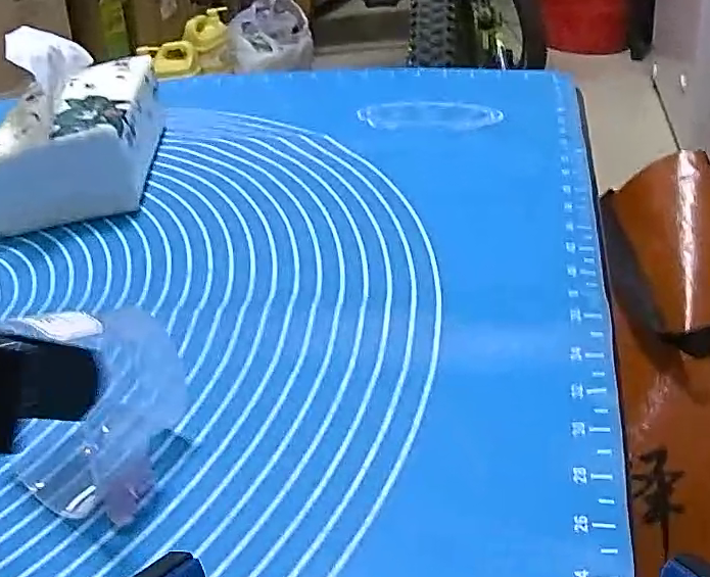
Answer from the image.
How far from the spot at (308, 321) is the spot at (174, 11)?
(A) 6891 mm (B) 3395 mm (C) 13986 mm (D) 1673 mm
D
What is the distance between the camera and the spot at (596, 133)?
(A) 3654 mm (B) 1579 mm (C) 2402 mm
B
Please verify whether the lens is less than 220 mm from the spot at (291, 153).
(A) No (B) Yes
A
